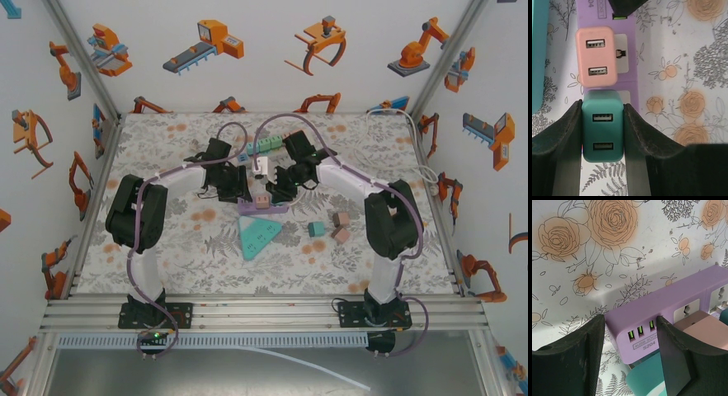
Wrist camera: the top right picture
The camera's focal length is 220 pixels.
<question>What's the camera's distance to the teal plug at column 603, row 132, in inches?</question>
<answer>approx. 5.1 in</answer>
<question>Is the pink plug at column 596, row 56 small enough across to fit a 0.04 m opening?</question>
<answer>yes</answer>
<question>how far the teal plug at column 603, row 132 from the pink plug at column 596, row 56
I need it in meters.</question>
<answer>approx. 0.049 m</answer>
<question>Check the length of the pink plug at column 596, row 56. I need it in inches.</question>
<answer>approx. 1.5 in</answer>
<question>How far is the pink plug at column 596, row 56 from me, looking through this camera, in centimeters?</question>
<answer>approx. 14.1 cm</answer>
